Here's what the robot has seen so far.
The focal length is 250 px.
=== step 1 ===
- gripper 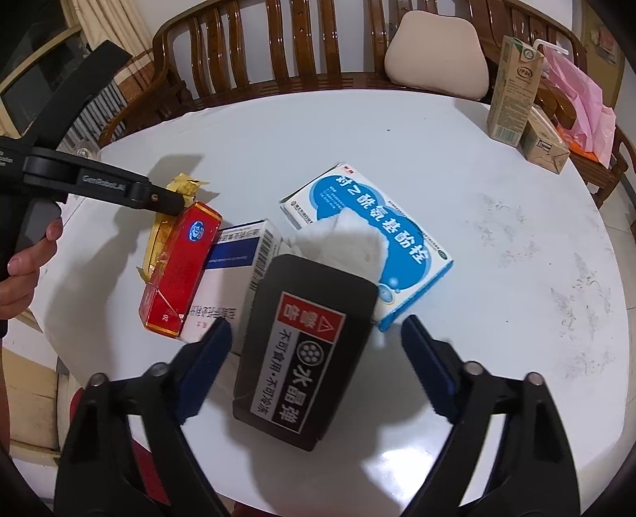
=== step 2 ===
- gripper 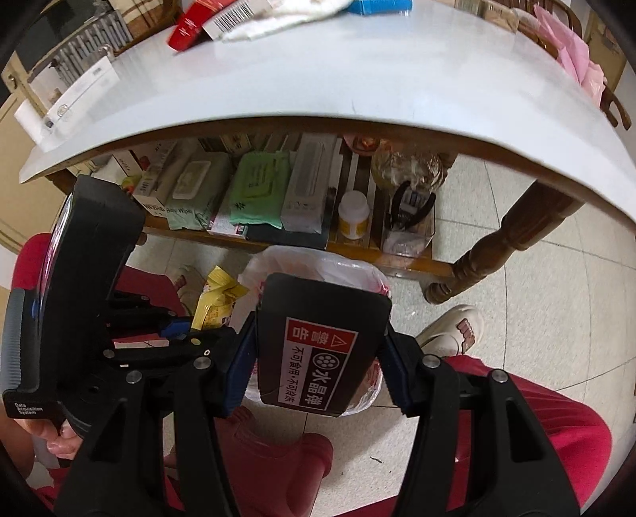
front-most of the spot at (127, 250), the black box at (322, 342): The spot at (127, 250)
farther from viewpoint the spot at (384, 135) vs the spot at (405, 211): The spot at (405, 211)
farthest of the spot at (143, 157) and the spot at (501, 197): The spot at (501, 197)
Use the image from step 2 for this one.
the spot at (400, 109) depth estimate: 78 mm
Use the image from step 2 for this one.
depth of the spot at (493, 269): 296 mm
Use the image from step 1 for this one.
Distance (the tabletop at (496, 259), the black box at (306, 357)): 150 mm
